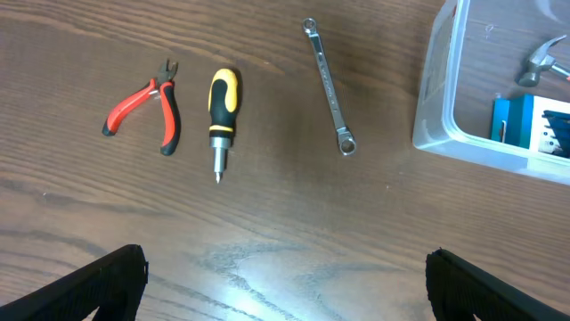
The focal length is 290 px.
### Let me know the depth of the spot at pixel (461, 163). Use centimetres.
31.1cm.

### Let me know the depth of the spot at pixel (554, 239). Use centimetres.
29.7cm.

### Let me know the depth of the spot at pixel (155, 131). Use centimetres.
32.4cm.

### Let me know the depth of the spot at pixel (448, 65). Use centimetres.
23.0cm.

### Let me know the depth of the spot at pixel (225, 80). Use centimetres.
30.0cm.

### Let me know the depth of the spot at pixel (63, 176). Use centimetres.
31.9cm.

